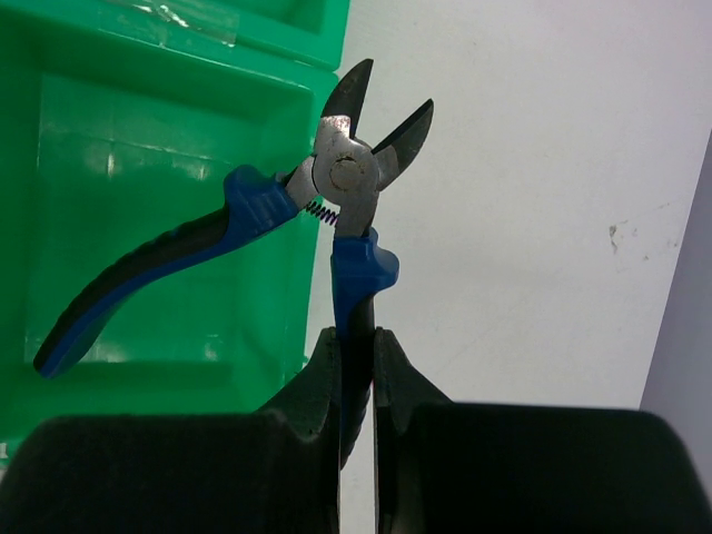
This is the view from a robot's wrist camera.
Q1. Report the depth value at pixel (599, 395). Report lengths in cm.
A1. 40.2

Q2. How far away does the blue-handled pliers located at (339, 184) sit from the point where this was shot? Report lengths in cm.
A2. 11.0

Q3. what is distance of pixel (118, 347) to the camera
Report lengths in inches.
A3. 8.5

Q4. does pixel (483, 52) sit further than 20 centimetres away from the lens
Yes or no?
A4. yes

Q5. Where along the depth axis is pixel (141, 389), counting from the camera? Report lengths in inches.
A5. 8.4

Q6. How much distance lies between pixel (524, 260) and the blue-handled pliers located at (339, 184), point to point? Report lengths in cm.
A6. 25.9

